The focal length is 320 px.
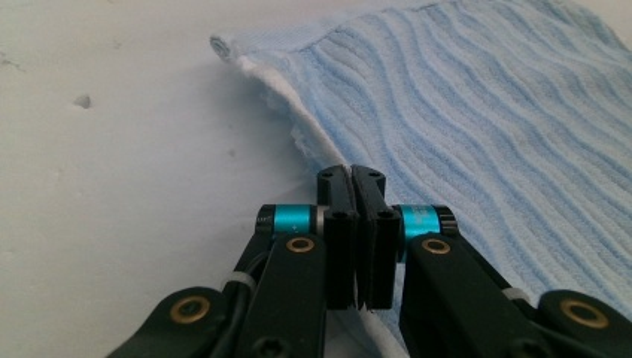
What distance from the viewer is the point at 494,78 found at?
0.580 feet

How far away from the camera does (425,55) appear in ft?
0.58

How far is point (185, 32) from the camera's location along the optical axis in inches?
5.98

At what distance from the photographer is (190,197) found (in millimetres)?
110

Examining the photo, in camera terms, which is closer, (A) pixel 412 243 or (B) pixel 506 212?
(A) pixel 412 243

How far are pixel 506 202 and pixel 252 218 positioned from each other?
0.10 meters

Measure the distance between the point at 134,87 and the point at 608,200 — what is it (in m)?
0.21

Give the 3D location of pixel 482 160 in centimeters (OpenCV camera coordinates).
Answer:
(7.4, -0.8, 14.3)

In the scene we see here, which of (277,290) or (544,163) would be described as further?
(544,163)

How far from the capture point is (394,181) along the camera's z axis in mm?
120

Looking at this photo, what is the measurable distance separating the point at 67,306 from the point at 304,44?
139 mm

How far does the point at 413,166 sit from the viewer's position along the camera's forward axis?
0.14 m

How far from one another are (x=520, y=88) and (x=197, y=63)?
0.553 ft

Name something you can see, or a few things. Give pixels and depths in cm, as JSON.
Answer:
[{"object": "cloth", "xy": [477, 118], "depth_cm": 15.7}]

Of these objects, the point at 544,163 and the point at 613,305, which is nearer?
the point at 613,305

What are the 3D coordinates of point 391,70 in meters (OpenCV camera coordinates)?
(0.038, -0.055, 0.164)

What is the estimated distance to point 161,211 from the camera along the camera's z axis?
0.11 m

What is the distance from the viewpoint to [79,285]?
0.297 feet
